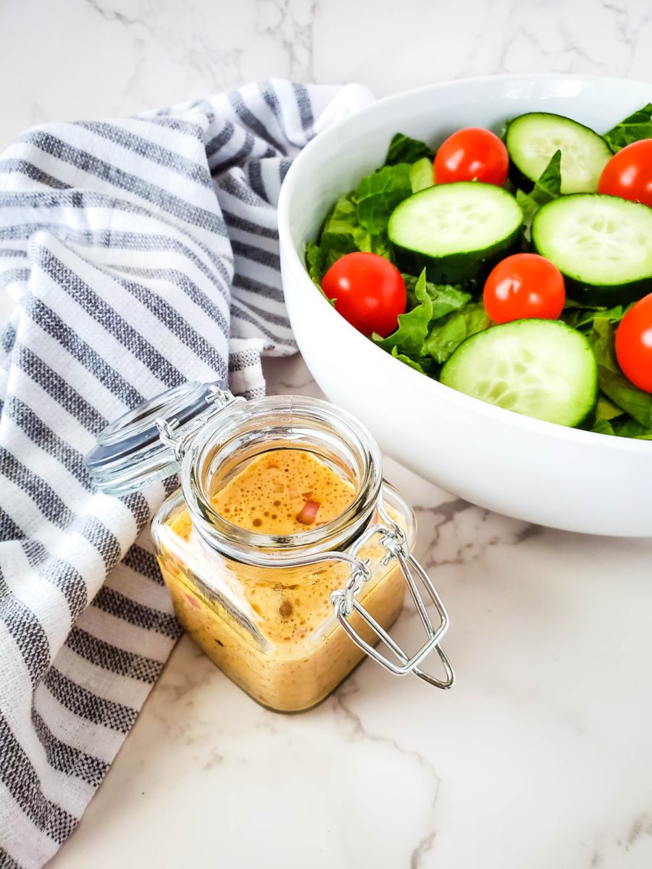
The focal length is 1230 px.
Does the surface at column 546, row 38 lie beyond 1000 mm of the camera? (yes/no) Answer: No.
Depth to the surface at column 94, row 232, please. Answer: 422 mm.
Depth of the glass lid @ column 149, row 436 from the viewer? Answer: 331 mm.
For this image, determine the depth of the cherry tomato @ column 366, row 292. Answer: 374 mm.
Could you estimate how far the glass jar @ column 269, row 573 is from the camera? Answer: 307 mm.
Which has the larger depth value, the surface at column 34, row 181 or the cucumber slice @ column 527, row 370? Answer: The surface at column 34, row 181.
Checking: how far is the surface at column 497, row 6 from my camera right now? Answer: 497 mm.
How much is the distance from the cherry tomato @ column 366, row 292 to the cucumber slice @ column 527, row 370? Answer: 58 mm.
